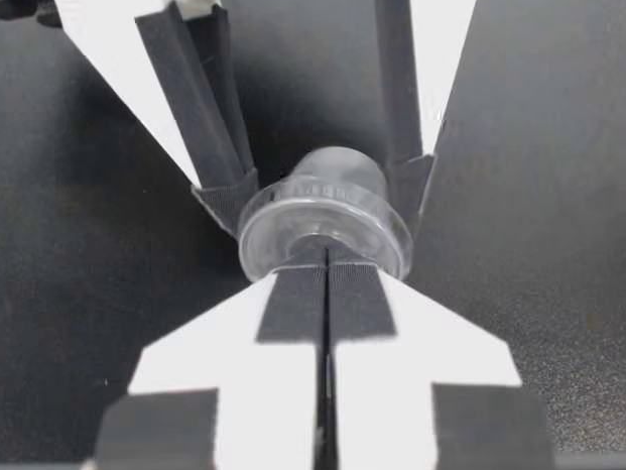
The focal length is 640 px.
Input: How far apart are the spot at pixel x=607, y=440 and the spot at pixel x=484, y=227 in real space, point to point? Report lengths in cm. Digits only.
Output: 6.9
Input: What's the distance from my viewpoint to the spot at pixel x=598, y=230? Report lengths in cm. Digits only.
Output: 20.2
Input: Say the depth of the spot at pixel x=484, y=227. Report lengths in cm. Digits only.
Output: 19.6
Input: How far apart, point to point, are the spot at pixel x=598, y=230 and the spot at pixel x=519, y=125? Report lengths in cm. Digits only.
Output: 4.3
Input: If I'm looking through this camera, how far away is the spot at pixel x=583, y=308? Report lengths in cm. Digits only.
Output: 19.0
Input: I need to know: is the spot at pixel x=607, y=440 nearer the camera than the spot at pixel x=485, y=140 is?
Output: Yes
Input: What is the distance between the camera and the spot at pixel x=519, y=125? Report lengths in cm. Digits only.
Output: 21.4
